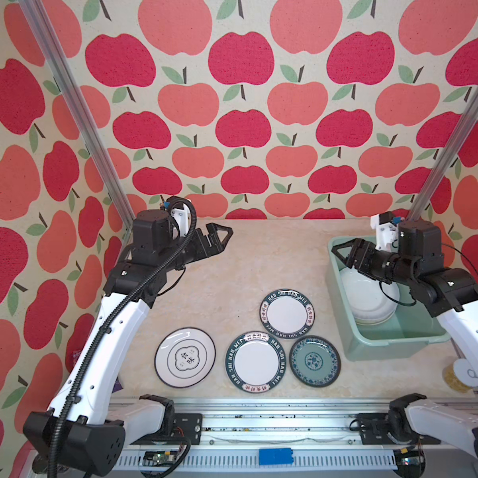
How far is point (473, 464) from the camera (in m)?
0.705
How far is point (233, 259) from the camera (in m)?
1.109
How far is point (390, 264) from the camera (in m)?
0.577
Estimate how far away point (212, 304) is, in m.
0.987
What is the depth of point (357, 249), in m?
0.618
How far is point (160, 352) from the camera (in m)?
0.875
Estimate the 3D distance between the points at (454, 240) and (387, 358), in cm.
47.5
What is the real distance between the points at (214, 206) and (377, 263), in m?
0.765
